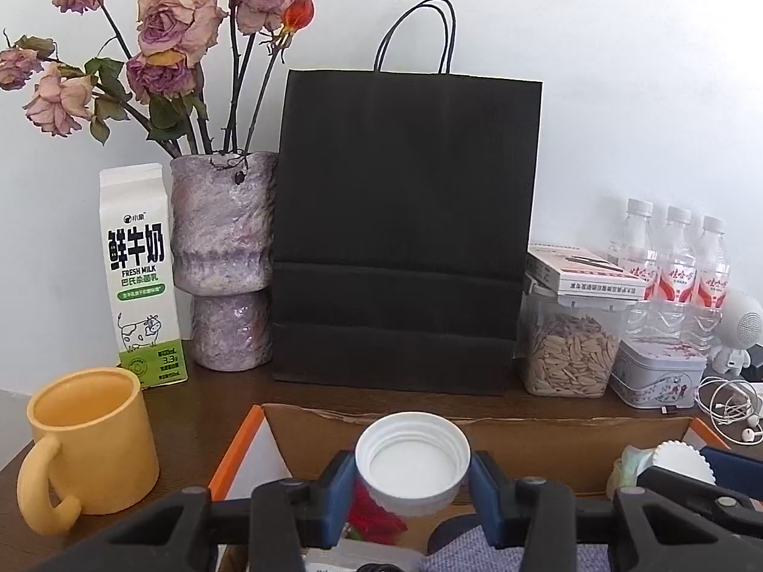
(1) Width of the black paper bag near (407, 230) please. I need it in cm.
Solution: 25.2 cm
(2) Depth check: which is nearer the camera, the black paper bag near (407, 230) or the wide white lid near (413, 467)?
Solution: the wide white lid
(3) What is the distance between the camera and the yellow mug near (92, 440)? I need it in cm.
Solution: 23.6 cm
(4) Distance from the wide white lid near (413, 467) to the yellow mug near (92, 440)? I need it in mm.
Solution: 225 mm
